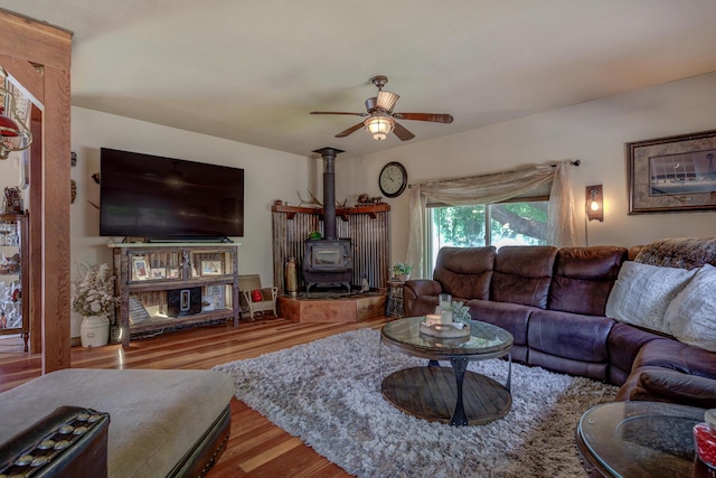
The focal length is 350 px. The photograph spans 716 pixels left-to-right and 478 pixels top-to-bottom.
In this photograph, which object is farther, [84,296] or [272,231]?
[272,231]

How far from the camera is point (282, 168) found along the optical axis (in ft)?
18.8

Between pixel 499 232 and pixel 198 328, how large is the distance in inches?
161

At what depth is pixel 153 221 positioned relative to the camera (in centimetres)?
409

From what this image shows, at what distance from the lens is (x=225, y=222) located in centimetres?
473

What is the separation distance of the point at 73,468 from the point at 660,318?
3.11 meters

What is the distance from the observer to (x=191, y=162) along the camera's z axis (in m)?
4.42

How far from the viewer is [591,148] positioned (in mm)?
3725

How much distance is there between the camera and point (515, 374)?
272 centimetres

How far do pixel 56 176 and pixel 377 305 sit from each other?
384 cm

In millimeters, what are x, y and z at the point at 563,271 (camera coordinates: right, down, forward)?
(1981, 313, 3340)

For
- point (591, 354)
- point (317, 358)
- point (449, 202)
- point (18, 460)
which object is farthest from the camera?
point (449, 202)

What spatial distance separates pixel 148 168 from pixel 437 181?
3.69m

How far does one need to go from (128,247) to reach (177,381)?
9.53 ft

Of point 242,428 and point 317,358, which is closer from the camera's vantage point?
point 242,428

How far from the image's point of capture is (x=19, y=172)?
3760mm

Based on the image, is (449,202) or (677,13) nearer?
(677,13)

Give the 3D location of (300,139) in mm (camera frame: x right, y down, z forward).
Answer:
(-830, -1434, 4984)

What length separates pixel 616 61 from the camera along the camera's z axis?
9.36ft

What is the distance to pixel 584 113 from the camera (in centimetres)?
376

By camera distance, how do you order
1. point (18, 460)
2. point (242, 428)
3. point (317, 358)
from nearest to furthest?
1. point (18, 460)
2. point (242, 428)
3. point (317, 358)

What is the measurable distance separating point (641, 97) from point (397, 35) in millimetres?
2701

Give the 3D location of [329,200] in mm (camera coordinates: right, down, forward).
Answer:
(-456, -607, 5527)
